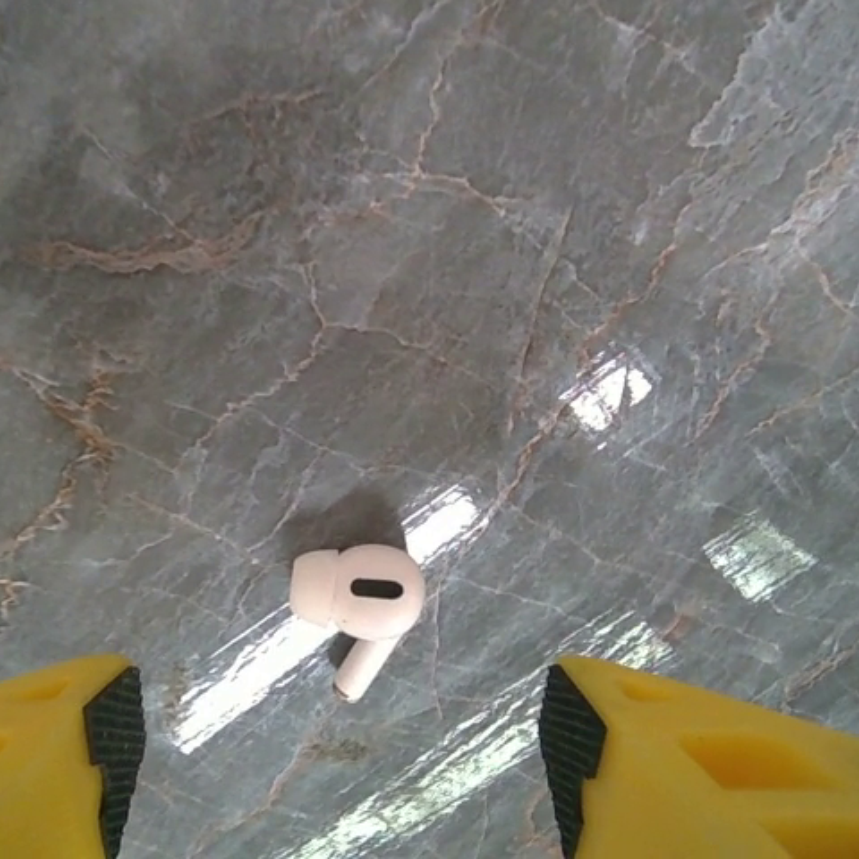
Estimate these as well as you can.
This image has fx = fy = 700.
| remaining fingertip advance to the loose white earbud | 19 millimeters |
